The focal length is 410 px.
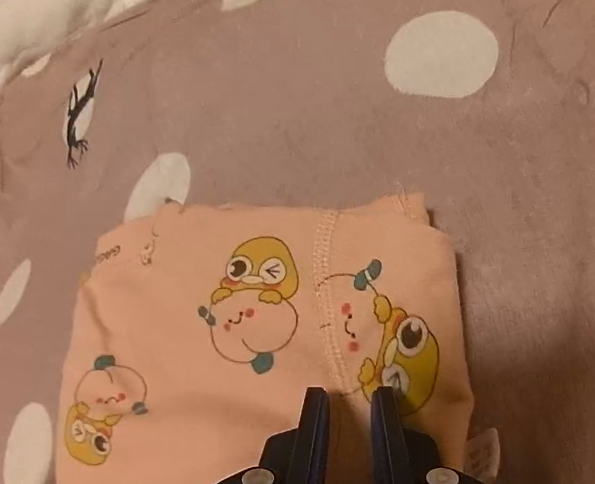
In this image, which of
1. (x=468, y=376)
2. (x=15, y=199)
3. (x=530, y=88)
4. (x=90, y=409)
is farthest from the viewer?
(x=15, y=199)

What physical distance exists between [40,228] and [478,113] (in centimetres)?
38.3

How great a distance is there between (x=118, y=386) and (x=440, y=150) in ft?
0.580

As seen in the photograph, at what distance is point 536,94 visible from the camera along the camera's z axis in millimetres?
176

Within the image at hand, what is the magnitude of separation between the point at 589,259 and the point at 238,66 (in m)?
0.246

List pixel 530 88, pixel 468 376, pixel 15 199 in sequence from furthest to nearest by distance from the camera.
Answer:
pixel 15 199
pixel 530 88
pixel 468 376

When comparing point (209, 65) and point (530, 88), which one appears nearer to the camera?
point (530, 88)

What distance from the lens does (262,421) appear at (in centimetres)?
12.5

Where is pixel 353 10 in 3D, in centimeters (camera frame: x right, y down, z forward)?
(3.2, -15.6, 24.5)

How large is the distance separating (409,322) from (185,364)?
0.087 metres

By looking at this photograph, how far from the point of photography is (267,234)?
6.24 inches

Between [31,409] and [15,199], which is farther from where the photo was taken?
[15,199]

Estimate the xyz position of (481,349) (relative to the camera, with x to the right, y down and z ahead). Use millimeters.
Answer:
(60, 35, 124)

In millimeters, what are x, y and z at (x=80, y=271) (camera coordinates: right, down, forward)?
(-165, 17, 283)

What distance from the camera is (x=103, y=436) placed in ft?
0.464

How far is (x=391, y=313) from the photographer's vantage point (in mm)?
123

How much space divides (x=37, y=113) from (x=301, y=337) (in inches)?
17.11

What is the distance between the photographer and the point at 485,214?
0.153 m

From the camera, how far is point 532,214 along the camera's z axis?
14.3 cm

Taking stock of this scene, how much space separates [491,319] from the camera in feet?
0.419

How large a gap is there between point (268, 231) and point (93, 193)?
0.234m

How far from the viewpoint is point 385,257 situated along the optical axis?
13.2cm

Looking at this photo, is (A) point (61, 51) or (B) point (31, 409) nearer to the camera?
(B) point (31, 409)
